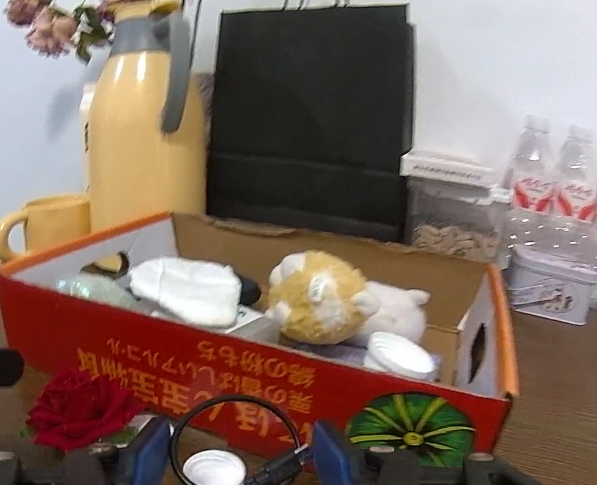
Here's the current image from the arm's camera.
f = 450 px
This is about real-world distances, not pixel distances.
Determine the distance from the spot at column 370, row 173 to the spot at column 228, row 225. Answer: I get 18.1 cm.
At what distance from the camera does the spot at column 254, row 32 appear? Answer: Looks like 54.8 cm.
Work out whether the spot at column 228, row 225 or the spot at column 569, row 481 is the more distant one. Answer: The spot at column 228, row 225 sits farther back.
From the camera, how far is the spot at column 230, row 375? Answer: It's about 21.0 cm away.
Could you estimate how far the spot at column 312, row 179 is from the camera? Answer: 55.3 cm.
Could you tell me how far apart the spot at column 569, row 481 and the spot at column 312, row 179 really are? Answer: ~43.0 cm
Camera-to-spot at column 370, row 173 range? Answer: Looks like 52.4 cm.
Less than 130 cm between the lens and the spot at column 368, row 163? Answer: Yep
